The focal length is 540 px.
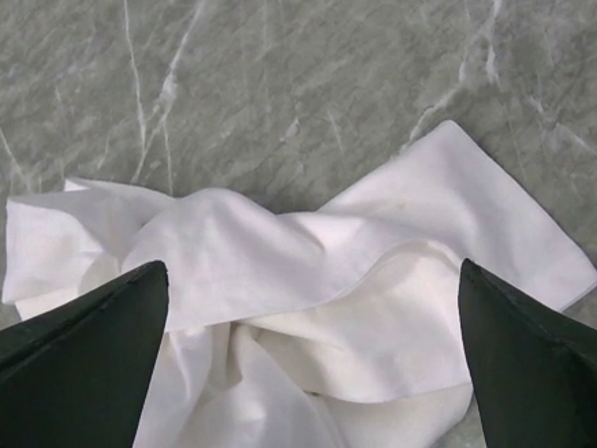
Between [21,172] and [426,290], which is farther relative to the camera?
[21,172]

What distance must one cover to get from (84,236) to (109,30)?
20.3 cm

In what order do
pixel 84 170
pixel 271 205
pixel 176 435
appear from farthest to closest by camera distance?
1. pixel 84 170
2. pixel 271 205
3. pixel 176 435

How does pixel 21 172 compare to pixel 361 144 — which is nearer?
pixel 361 144

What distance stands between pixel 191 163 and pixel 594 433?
1.050 feet

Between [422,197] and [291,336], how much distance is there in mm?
101

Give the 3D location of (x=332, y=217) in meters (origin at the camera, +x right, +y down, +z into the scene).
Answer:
(0.018, -0.003, 0.288)

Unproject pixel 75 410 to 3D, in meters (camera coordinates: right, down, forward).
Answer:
(-0.040, 0.034, 0.100)

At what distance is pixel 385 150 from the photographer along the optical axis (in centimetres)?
30.6

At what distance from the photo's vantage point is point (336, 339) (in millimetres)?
263

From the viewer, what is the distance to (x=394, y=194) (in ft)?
0.958

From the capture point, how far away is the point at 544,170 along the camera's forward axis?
269mm

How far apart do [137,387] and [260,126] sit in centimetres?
23.5

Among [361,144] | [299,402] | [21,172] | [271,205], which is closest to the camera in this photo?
[299,402]

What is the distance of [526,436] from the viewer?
0.096 metres

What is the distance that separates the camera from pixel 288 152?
13.09 inches

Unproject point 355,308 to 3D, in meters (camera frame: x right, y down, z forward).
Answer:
(0.029, 0.042, 0.273)

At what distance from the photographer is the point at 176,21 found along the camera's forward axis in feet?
1.246

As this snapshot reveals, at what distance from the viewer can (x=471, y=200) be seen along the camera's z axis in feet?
0.922

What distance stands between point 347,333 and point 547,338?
7.02 inches

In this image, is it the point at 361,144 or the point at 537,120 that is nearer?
the point at 537,120

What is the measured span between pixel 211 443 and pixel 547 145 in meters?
0.217

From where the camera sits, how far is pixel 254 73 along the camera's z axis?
1.143 ft
